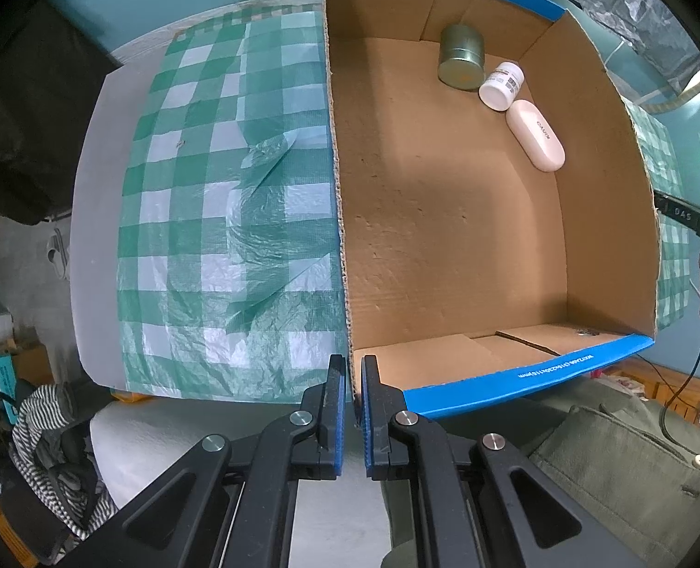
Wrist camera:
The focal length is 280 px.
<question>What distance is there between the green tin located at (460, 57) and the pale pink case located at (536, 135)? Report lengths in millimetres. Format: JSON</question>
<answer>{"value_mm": 96}</answer>
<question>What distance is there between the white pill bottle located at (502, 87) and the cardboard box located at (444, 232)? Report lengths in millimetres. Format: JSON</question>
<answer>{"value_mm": 151}</answer>
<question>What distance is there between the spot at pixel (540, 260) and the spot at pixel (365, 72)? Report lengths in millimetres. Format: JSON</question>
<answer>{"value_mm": 234}</answer>
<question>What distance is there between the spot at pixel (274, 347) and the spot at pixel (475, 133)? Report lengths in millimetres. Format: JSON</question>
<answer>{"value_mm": 252}</answer>
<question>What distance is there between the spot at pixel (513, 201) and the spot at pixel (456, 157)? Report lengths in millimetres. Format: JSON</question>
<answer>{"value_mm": 64}</answer>
